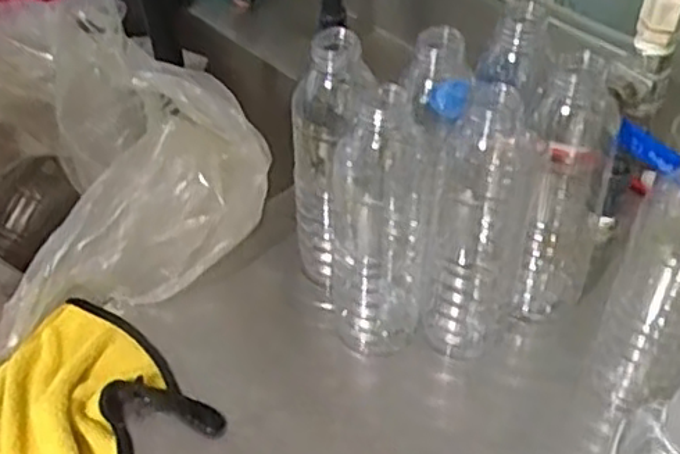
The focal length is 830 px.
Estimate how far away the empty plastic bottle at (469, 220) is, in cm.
54.2
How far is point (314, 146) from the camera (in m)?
0.56
